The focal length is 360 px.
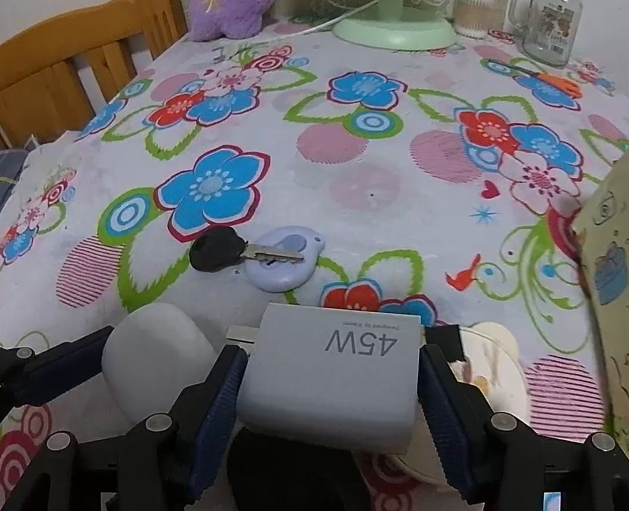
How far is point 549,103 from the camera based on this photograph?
0.296 meters

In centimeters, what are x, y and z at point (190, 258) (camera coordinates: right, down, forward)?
(-7.3, 0.2, 20.1)

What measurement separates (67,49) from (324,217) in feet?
2.396

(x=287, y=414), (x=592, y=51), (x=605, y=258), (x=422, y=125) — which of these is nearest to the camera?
(x=287, y=414)

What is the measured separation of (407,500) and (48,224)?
320 millimetres

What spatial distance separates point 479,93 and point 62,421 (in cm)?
42.9

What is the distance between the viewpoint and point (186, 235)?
8.51 inches

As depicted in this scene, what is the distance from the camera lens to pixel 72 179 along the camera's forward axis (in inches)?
10.82

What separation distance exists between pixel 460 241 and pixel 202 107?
26.8 cm

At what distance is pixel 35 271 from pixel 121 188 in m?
0.097

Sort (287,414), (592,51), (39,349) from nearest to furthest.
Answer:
(287,414) → (39,349) → (592,51)

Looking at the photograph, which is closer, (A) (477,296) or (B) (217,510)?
(B) (217,510)

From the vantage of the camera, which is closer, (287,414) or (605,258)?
(287,414)

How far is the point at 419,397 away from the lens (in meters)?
0.102

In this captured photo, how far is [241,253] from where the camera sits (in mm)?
191

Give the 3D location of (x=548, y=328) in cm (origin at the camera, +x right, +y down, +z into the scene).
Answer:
(12.3, 3.8, 15.7)

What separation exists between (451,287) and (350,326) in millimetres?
87

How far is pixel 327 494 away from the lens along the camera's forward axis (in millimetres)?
117

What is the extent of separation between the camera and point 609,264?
141 mm

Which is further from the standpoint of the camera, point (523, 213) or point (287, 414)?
point (523, 213)

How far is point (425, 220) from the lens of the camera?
0.208m

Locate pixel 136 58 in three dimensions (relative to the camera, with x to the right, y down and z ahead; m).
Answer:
(-0.364, -0.399, 0.579)

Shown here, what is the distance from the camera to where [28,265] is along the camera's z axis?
8.53 inches
